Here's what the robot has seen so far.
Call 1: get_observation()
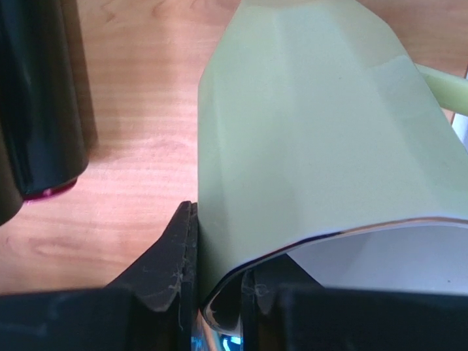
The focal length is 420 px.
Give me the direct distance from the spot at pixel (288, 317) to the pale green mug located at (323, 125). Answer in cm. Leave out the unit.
7.4

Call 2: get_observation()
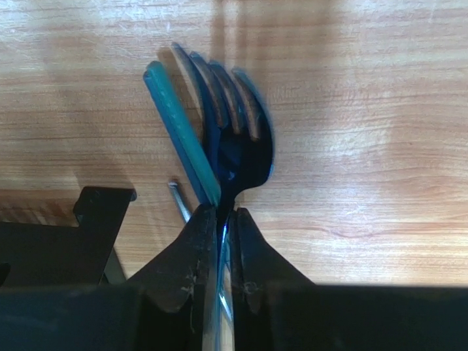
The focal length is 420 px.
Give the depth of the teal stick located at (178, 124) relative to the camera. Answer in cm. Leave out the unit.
12.6

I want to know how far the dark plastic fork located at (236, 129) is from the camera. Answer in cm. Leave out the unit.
12.9

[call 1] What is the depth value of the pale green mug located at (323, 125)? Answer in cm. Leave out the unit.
10.1

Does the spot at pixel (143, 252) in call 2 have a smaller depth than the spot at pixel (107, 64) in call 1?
Yes

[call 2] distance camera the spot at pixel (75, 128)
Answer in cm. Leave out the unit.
13.6

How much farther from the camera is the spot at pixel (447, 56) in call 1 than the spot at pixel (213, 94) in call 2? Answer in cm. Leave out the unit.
8.3

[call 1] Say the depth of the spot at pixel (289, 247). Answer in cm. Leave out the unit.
8.6

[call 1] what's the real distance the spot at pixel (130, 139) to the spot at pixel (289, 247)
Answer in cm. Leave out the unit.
21.0

